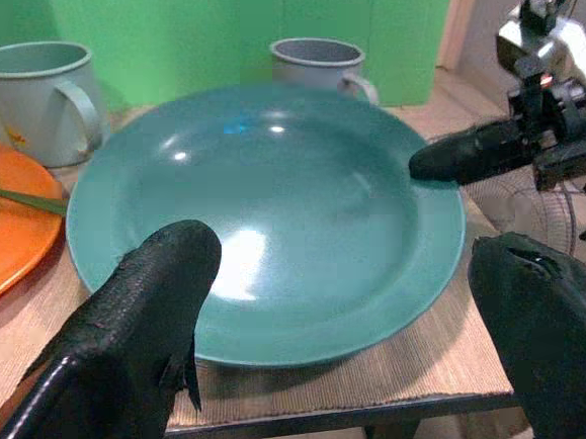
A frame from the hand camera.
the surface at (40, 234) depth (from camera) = 247 millimetres.
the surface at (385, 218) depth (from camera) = 255 millimetres.
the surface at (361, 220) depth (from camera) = 261 millimetres.
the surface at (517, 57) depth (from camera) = 224 millimetres.
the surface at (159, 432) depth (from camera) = 72 millimetres.
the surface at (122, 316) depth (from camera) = 63 millimetres.
